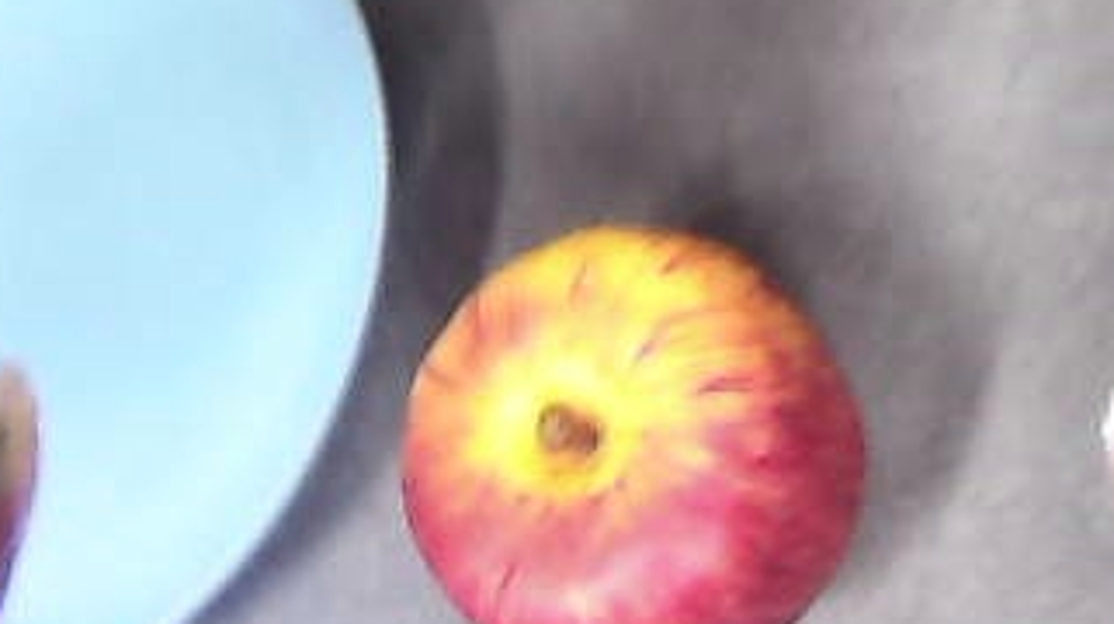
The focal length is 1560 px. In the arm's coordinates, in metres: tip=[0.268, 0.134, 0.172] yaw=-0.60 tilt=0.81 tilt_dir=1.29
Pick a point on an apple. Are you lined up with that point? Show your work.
Apple: pixel (633, 428)
Going straight down, the gripper lands at: (811, 557)
Gap right in the picture ≈ -0.023 m
Gap up in the picture ≈ 0.017 m
Picture right, in the arm's axes = (cos(yaw), sin(yaw)) = (cos(-0.60), sin(-0.60)) = (0.825, -0.565)
Picture up, in the arm's axes = (-sin(yaw), cos(yaw)) = (0.565, 0.825)
Move = gap right * picture right + gap up * picture up = -0.023 * (0.825, -0.565) + 0.017 * (0.565, 0.825) = (-0.009, 0.027) m
New position = tip + move = (0.268, 0.134) + (-0.009, 0.027) = (0.259, 0.161) m
Length of the move = sqrt((-0.009)^2 + 0.027^2) = 0.028 m
Lined up (within 0.02 m)? 0.028 >= 0.02, so no
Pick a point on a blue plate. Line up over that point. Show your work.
Blue plate: pixel (22, 98)
Going straight down, the gripper lands at: (811, 557)
Gap right in the picture ≈ -0.184 m
Gap up in the picture ≈ 0.111 m
Picture right, in the arm's axes = (cos(yaw), sin(yaw)) = (cos(-0.60), sin(-0.60)) = (0.825, -0.565)
Picture up, in the arm's axes = (-sin(yaw), cos(yaw)) = (0.565, 0.825)
Move = gap right * picture right + gap up * picture up = -0.184 * (0.825, -0.565) + 0.111 * (0.565, 0.825) = (-0.089, 0.196) m
New position = tip + move = (0.268, 0.134) + (-0.089, 0.196) = (0.179, 0.330) m
Length of the move = sqrt((-0.089)^2 + 0.196^2) = 0.215 m
Lined up before moving (within 0.02 m)? 0.215 >= 0.02, so no
